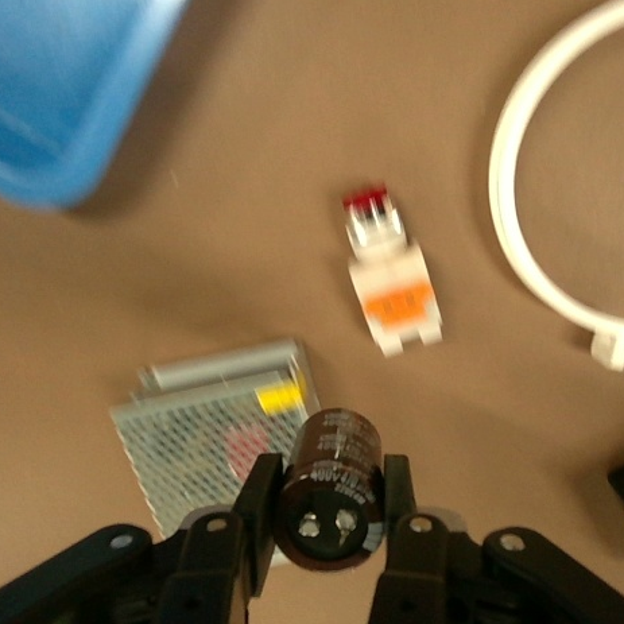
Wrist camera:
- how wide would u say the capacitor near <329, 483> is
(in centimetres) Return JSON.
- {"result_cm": 3}
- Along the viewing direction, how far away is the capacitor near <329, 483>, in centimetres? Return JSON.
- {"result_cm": 14}
